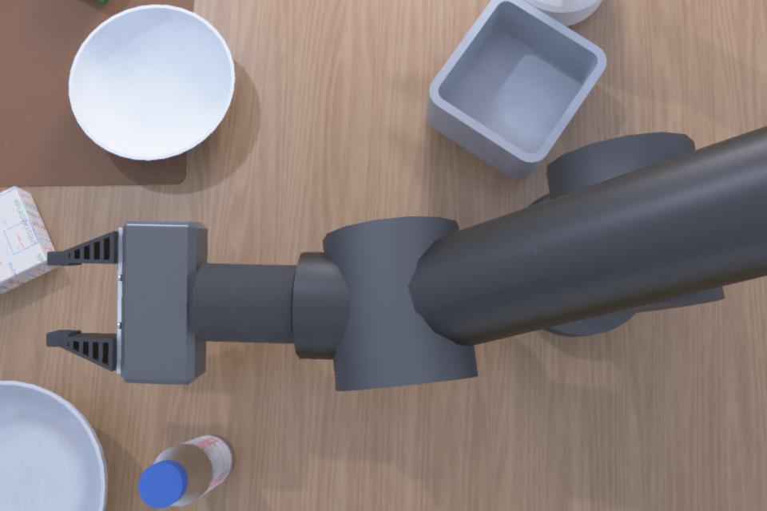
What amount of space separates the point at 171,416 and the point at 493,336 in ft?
1.05

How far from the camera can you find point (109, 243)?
45.9cm

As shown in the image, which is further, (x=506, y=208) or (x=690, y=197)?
(x=506, y=208)

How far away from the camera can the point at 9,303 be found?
0.59 metres

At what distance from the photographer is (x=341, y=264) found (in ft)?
1.43

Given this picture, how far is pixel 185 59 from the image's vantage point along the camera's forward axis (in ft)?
2.07

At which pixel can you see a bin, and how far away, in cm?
[513, 86], 62.6 cm

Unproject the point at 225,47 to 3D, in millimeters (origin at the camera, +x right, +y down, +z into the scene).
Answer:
(-146, -193, 599)

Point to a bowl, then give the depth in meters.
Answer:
(152, 82), 0.626 meters

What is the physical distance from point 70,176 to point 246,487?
33.3 cm

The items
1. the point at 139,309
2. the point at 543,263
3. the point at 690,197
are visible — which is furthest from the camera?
the point at 139,309

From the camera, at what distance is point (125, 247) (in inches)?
17.92

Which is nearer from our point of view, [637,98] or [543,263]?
[543,263]

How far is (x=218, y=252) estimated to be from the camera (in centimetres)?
60.2

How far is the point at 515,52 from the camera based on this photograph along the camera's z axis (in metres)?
0.63

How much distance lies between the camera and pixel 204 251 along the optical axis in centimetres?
47.5

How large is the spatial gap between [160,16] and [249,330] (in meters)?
0.35

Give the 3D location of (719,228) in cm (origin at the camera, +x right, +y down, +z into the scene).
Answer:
(16.9, -1.3, 32.5)

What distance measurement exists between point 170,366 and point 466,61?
38.7 centimetres
